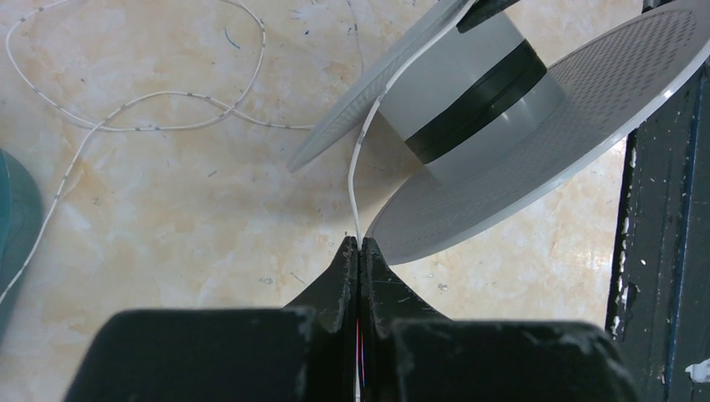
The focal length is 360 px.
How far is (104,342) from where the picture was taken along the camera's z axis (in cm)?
3.3

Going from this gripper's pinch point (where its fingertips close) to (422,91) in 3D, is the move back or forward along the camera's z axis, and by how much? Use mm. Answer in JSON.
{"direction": "forward", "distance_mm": 24}

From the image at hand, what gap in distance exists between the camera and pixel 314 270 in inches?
11.32

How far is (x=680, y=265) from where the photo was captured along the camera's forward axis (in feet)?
1.123

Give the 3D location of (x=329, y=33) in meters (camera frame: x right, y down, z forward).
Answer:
(-0.025, -0.134, 0.289)

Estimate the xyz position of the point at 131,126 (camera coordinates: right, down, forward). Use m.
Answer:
(-0.169, -0.055, 0.264)

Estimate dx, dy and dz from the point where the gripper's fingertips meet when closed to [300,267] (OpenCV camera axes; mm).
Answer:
(-48, 33, 136)

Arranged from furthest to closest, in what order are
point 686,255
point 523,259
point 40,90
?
1. point 686,255
2. point 523,259
3. point 40,90

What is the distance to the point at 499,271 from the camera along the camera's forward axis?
0.315 m

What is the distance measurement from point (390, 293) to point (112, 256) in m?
0.255

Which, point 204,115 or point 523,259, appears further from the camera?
point 523,259

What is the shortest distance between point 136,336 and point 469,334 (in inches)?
1.22

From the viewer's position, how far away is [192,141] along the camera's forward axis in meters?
0.271

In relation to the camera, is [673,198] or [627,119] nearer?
[627,119]

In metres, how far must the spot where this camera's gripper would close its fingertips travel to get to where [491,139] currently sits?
0.079

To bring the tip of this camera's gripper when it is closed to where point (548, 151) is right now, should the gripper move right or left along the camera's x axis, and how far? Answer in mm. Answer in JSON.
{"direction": "right", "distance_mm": 70}

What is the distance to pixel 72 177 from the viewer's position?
0.257m

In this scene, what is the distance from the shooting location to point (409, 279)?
0.989 feet

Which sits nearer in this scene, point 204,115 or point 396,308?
point 396,308

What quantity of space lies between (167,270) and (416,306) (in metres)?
0.245

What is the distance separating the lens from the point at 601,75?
0.153 meters

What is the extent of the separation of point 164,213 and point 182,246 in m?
0.028

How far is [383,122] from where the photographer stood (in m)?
0.297

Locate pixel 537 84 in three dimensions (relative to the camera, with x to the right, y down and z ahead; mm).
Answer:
(80, -53, 162)

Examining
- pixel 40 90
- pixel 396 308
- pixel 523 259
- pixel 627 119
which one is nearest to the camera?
pixel 396 308

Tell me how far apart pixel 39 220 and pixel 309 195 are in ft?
0.623

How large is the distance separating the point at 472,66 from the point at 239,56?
19.1 cm
